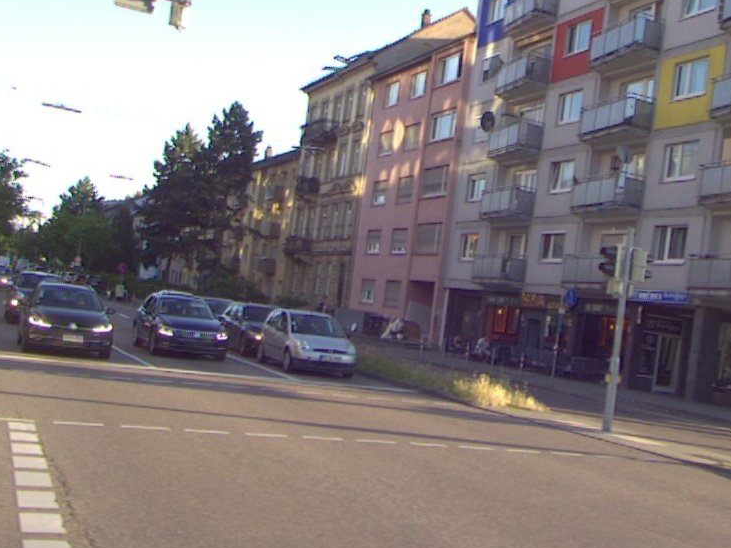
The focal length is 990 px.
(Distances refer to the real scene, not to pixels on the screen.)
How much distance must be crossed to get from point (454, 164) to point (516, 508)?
42188mm

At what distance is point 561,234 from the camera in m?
40.3

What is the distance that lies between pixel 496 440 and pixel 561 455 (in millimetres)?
1210

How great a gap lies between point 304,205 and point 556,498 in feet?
210

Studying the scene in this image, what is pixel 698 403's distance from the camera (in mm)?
31938

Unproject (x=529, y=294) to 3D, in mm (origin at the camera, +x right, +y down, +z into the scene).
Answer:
(7043, 836, 41828)

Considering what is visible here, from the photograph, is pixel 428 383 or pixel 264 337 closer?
pixel 428 383

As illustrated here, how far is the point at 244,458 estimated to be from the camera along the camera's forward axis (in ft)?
31.5

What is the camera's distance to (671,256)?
3427cm

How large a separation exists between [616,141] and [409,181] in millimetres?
19955

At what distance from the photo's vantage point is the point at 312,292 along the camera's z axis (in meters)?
68.8

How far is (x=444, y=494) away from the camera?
8.68 metres

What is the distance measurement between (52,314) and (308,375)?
19.3ft

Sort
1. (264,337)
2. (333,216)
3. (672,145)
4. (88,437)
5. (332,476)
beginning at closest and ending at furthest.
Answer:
(332,476) → (88,437) → (264,337) → (672,145) → (333,216)

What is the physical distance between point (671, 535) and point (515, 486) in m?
1.98

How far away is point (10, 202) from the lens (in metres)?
80.3

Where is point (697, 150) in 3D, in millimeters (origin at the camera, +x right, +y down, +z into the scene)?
(11302, -4027, 33248)

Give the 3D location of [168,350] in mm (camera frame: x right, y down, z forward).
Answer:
(-4644, 1751, 23600)

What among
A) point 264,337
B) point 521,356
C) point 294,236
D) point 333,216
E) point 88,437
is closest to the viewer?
point 88,437

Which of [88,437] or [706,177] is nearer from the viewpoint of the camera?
[88,437]

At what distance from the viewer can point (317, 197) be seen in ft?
229

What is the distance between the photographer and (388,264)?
5694 cm

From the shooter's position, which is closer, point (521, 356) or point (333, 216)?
point (521, 356)
